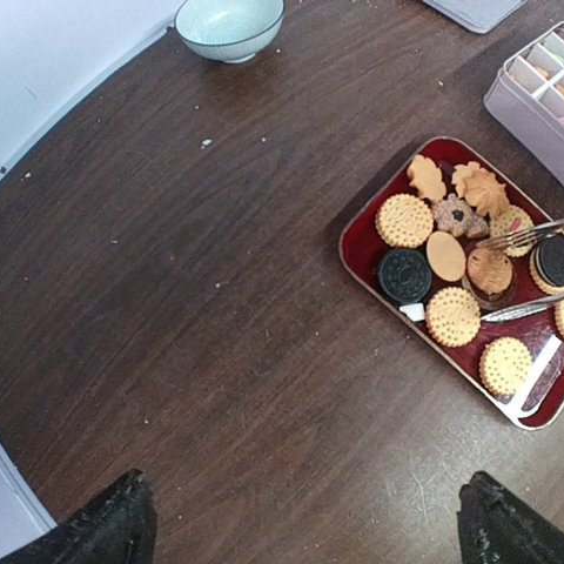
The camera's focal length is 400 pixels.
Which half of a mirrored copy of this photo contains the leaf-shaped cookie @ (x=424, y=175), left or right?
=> Left.
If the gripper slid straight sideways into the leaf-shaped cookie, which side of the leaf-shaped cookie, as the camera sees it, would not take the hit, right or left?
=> Right.
